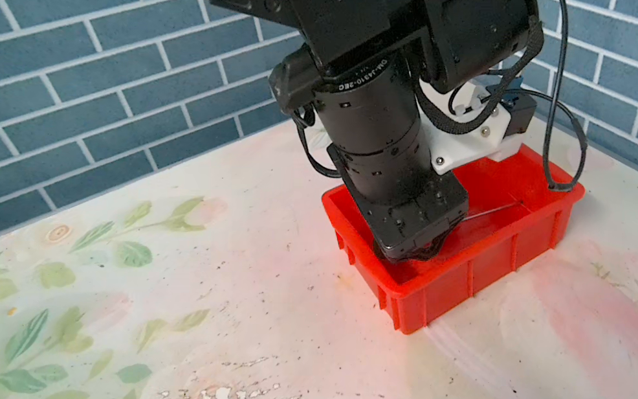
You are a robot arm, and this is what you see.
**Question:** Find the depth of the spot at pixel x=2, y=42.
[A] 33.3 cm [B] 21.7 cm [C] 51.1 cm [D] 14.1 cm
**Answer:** [C] 51.1 cm

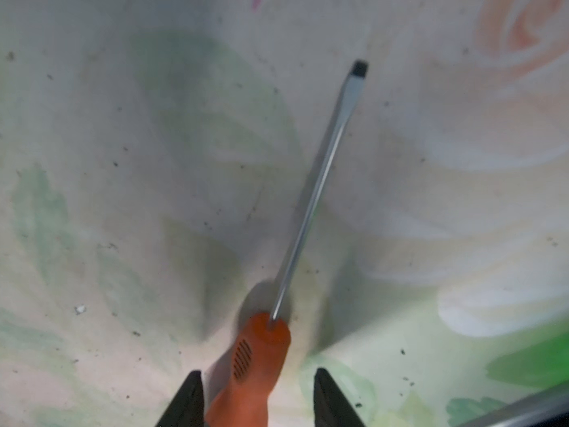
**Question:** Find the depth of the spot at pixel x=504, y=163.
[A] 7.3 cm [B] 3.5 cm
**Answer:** [A] 7.3 cm

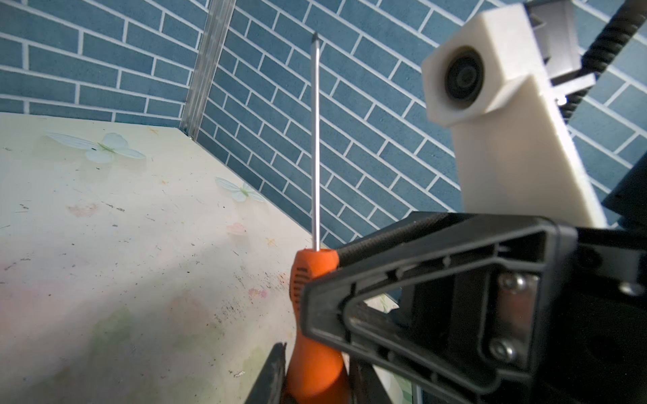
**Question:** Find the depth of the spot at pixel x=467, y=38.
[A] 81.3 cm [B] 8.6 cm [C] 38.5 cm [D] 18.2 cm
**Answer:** [B] 8.6 cm

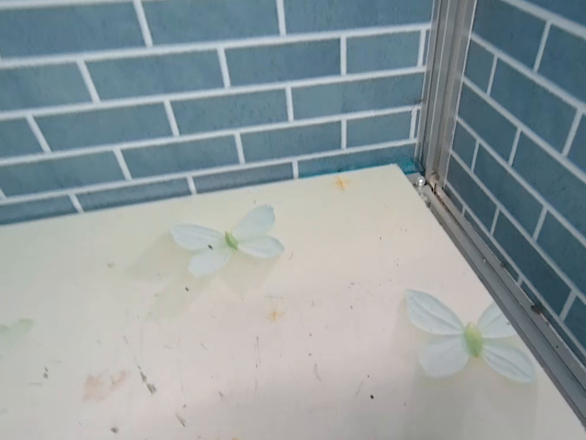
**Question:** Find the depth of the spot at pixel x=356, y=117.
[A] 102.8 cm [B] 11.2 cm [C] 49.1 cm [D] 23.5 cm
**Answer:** [C] 49.1 cm

